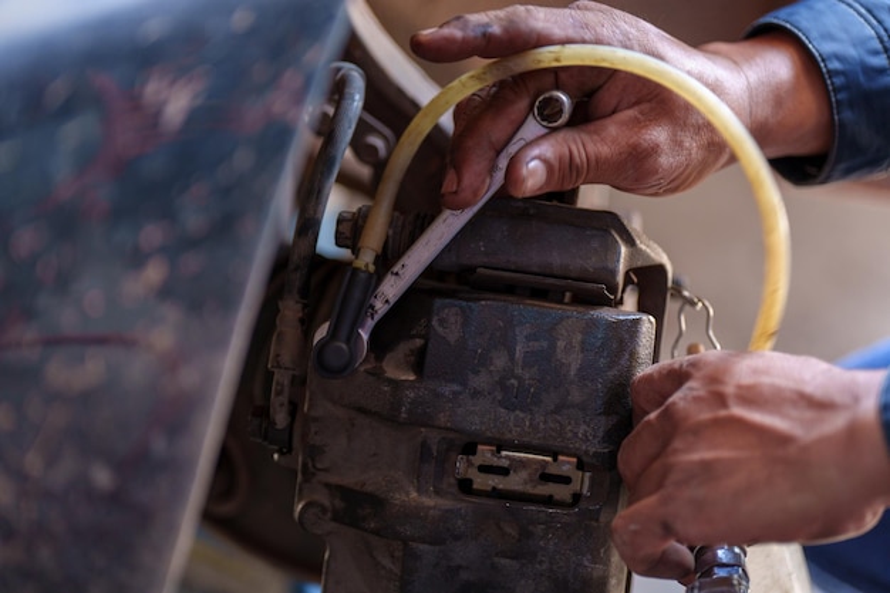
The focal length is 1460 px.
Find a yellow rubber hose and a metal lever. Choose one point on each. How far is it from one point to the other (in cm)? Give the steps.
Yellow rubber hose: pixel (653, 74), depth ≈ 52.6 cm
Metal lever: pixel (424, 250), depth ≈ 55.6 cm
Difference across the image ≈ 10.4 cm
Depth difference = 55.6 - 52.6 = 3.0 cm
Straight-line distance = √(difference across the image² + depth difference²) = √(10.4² + 3.0²) = 10.8 cm
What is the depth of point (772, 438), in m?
0.493
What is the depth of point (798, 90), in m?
0.636
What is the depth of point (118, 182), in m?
0.425
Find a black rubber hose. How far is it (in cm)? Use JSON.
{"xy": [323, 178], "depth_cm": 57.1}
